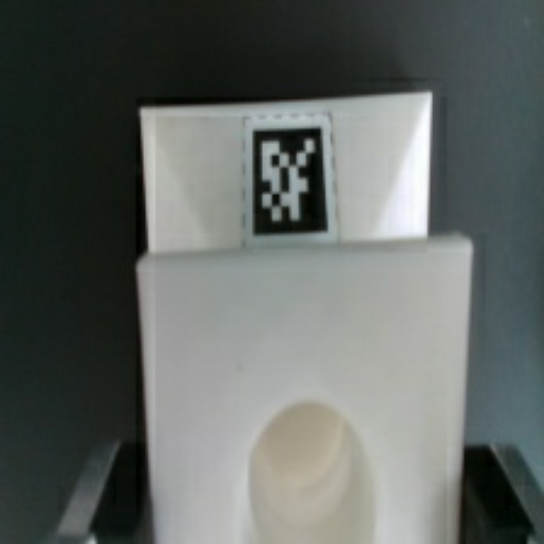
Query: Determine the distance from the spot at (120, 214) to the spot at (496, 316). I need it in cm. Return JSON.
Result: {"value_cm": 12.9}
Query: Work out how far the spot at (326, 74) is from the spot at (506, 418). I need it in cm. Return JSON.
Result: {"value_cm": 9.5}
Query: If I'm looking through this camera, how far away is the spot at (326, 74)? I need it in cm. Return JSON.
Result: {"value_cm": 12.2}
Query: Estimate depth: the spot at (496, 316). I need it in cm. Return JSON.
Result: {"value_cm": 13.4}
